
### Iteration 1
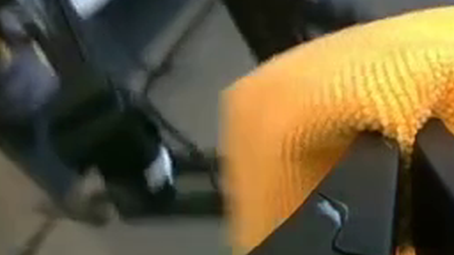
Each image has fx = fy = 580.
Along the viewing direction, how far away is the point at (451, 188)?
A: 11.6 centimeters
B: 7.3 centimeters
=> B: 7.3 centimeters
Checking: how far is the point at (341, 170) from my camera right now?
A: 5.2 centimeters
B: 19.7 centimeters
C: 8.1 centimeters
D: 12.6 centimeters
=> C: 8.1 centimeters

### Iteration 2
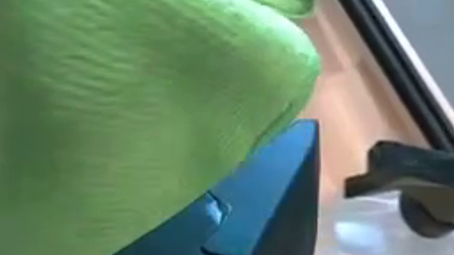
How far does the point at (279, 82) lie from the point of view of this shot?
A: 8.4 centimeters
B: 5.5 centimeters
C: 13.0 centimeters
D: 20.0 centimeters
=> C: 13.0 centimeters
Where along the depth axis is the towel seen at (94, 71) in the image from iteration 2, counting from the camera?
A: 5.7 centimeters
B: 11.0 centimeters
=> B: 11.0 centimeters
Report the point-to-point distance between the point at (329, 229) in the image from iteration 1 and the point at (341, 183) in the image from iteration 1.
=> 1.3 centimeters
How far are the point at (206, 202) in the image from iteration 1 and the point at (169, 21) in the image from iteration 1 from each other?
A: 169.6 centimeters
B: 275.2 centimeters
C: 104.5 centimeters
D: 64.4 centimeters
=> B: 275.2 centimeters
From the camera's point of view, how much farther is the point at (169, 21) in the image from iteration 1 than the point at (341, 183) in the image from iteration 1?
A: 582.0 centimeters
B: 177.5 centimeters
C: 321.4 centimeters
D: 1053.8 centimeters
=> C: 321.4 centimeters
